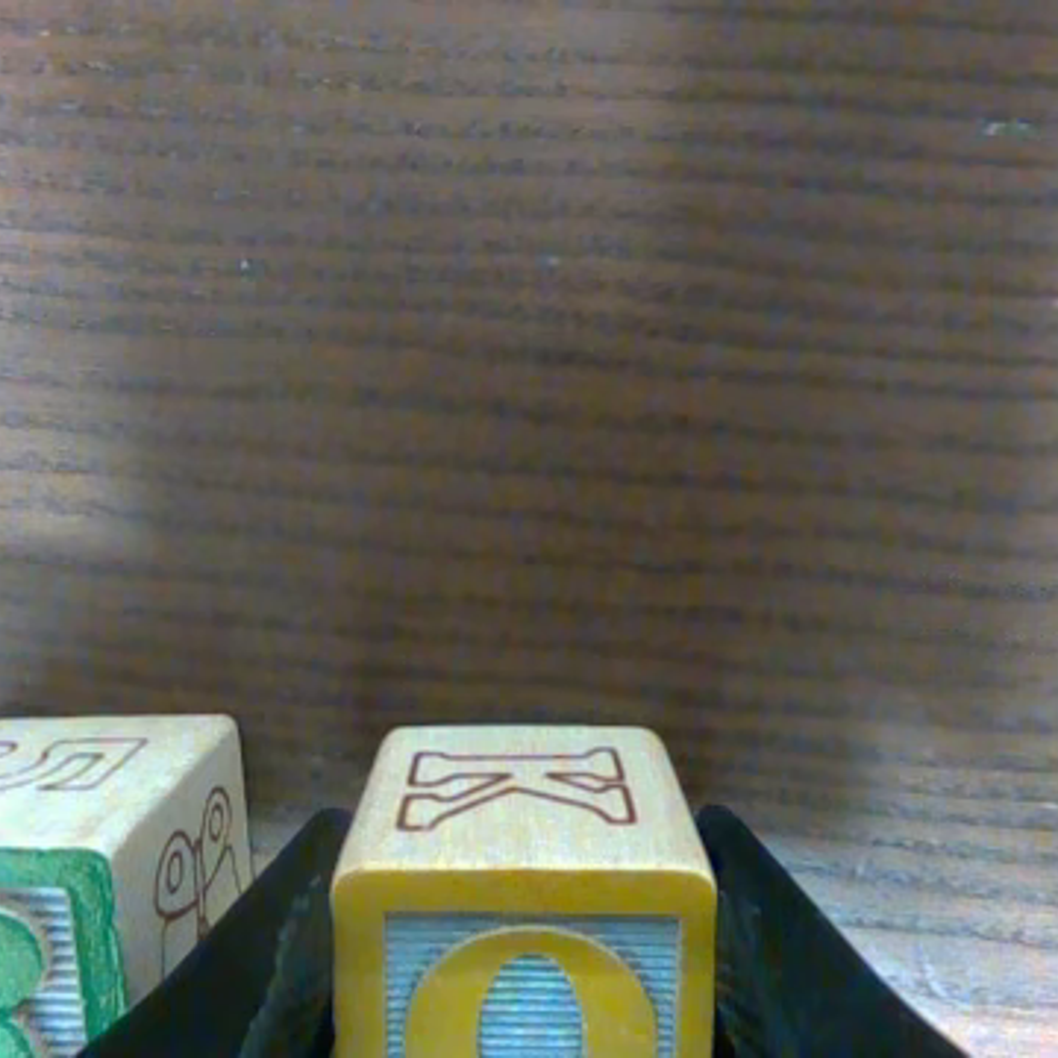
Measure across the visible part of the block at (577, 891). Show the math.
Real size ≈ 2.8 cm
Edges: (333, 891), (715, 891)
Size in the image = 715 − 333 = 382 px
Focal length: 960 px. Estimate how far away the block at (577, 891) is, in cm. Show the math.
Depth = focal length × real size / size in the image = 960 × 2.8 / 382 = 7.0 cm
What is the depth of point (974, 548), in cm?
9.7
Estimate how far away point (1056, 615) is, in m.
0.097
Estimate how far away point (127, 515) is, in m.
0.101
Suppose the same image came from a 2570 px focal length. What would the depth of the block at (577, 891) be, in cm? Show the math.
Depth = focal length × real size / size in the image = 2570 × 2.8 / 382 = 18.8 cm
